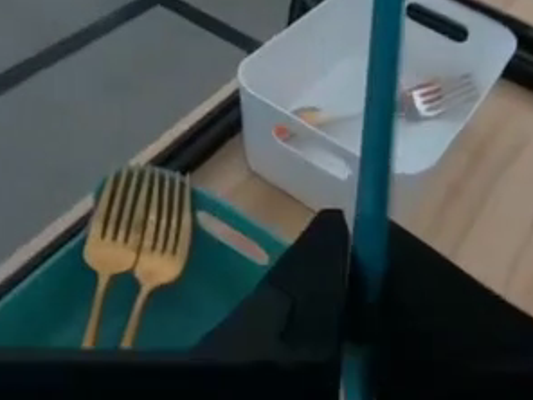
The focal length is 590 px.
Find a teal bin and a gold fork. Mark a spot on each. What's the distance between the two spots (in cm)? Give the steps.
Teal bin: at (38, 318), depth ≈ 30.1 cm
Gold fork: at (166, 244), depth ≈ 29.8 cm
Difference in the image plane ≈ 7.8 cm
Depth difference = 30.1 - 29.8 = 0.3 cm
Total distance = √(difference in the image plane² + depth difference²) = √(7.8² + 0.3²) = 7.8 cm
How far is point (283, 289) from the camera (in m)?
0.073
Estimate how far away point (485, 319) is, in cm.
6.5
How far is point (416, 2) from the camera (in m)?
0.484
